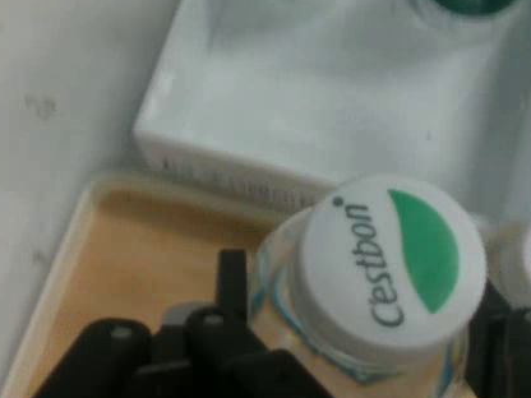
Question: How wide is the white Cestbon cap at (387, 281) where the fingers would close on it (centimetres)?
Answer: About 3 centimetres

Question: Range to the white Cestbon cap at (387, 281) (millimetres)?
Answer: About 133 millimetres

